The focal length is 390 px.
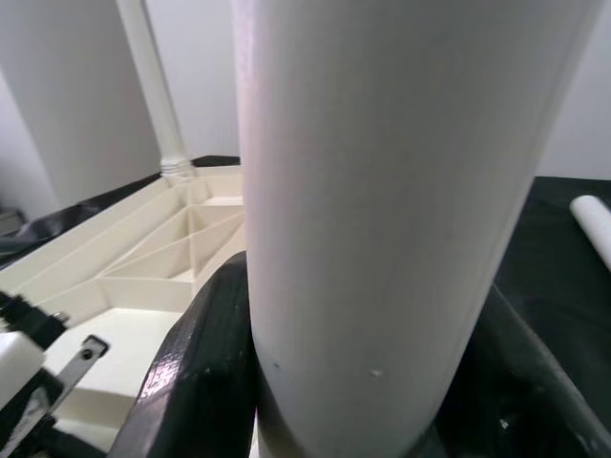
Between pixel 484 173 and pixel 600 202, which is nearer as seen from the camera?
pixel 484 173

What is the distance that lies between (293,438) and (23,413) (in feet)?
0.482

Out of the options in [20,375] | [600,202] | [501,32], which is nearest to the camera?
[501,32]

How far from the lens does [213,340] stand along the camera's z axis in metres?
0.058

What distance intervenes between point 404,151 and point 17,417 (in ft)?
0.595

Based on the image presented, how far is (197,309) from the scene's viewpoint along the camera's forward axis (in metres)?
0.064

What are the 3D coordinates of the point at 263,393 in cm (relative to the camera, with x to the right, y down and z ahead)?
(-0.6, 2.7, 6.2)

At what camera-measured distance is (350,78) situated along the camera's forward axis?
0.049 m

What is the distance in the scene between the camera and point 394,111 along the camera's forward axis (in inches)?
1.96

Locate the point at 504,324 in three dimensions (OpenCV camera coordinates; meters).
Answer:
(0.031, 0.016, 0.060)

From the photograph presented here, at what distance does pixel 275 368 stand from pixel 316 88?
4.1 centimetres

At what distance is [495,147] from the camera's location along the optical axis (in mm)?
53

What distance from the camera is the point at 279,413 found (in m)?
0.061

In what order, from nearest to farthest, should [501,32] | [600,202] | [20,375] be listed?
[501,32]
[20,375]
[600,202]

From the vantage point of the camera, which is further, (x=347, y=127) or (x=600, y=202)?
(x=600, y=202)

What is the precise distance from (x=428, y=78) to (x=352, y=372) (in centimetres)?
4.0

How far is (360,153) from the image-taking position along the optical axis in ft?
0.172

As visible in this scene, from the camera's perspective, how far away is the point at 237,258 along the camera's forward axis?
0.243ft

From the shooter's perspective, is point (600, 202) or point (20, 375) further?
point (600, 202)

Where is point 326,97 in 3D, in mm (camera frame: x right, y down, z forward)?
(3, -17, 51)

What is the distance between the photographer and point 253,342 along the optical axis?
6.2cm
